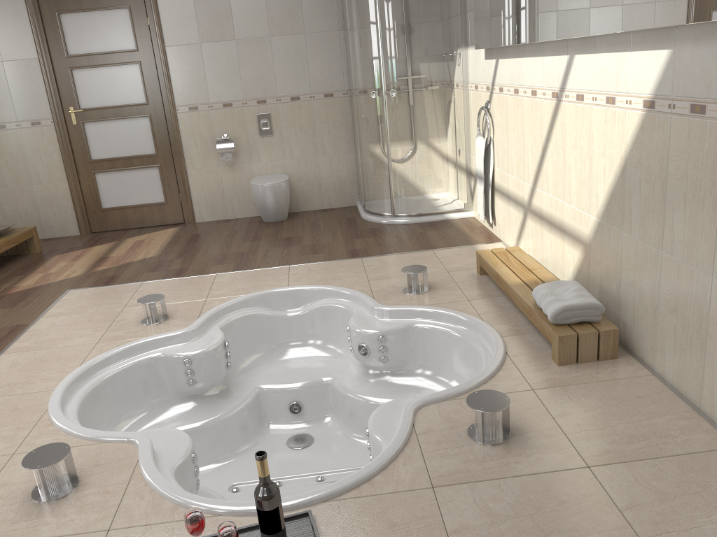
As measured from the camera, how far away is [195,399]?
331cm

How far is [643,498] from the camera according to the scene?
1.81 metres

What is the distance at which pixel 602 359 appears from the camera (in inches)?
103

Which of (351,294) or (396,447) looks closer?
(396,447)

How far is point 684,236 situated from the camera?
2.18m

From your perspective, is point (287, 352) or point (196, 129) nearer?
point (287, 352)

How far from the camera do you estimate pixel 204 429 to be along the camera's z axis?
3.19 m

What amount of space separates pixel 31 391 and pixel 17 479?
726mm

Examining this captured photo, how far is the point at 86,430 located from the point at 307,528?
1102 millimetres

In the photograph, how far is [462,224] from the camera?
4.93 metres

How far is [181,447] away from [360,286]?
1.66 meters

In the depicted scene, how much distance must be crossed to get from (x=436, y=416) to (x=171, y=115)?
4.21m

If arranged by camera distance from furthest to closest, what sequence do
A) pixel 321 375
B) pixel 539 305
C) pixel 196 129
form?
1. pixel 196 129
2. pixel 321 375
3. pixel 539 305

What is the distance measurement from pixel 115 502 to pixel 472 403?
1.22 metres

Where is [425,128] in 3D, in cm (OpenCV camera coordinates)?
(53, -111, 490)

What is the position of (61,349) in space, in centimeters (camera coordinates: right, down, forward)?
(-155, 43, 324)

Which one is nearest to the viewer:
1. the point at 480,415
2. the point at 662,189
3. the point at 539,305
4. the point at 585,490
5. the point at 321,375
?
the point at 585,490

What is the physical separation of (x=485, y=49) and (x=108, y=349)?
3.10 metres

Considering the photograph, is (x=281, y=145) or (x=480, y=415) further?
(x=281, y=145)

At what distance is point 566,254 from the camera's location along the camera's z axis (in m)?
3.27

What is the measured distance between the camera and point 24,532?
1.91 meters

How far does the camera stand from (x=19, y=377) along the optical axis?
9.73 feet

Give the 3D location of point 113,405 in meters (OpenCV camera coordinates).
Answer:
(-1.21, 0.68, 3.07)
